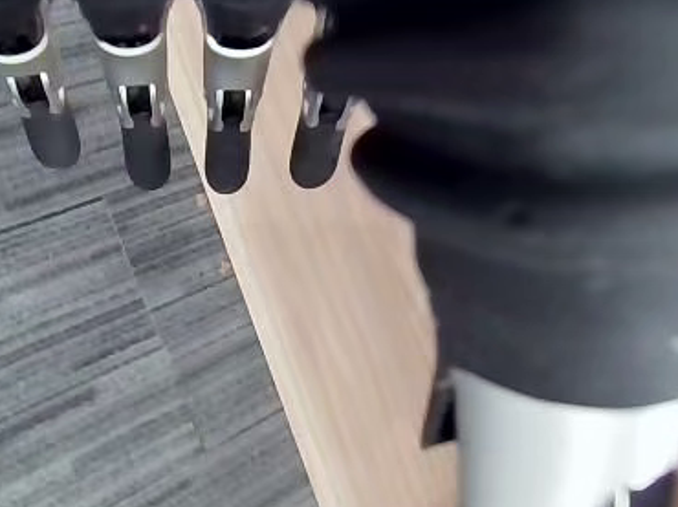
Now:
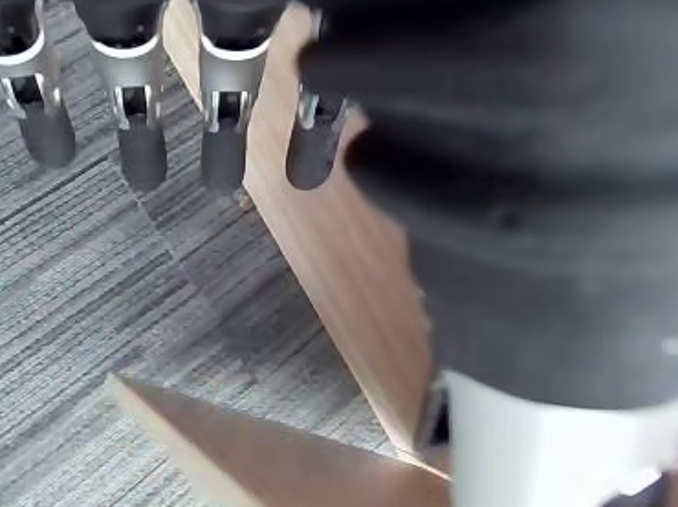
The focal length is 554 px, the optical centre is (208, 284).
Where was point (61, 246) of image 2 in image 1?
[38, 273]
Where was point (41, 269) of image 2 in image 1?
[12, 292]
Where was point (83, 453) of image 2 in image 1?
[11, 488]
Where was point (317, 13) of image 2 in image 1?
on the gripper
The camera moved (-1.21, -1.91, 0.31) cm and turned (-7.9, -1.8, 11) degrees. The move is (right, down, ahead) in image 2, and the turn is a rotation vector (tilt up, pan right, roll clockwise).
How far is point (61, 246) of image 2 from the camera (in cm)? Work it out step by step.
In image 1: (38, 273)
Lens distortion: small
With the camera's turn undone = (38, 273) rotated by (7.9, 1.8, -11) degrees = (49, 228)
Parallax in y = 228 - 246 = -18 px
Pixels from centre = 228 - 284 = -56 px
Depth = (focal length · move down - pixels from centre · move ahead) / parallax = (554 · (-1.91) - (-56) · 0.31) / (-18) = (-1058.14 - (-17.36)) / (-18) = -1040.78 / (-18) = 57.8 cm
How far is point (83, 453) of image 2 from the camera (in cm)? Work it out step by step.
In image 1: (11, 488)
Lens distortion: small
With the camera's turn undone = (11, 488) rotated by (7.9, 1.8, -11) degrees = (71, 434)
Parallax in y = 434 - 453 = -19 px
Pixels from centre = 434 - 284 = 150 px
Depth = (focal length · move down - pixels from centre · move ahead) / parallax = (554 · (-1.91) - 150 · 0.31) / (-19) = (-1058.14 - 46.5) / (-19) = -1104.64 / (-19) = 58.1 cm
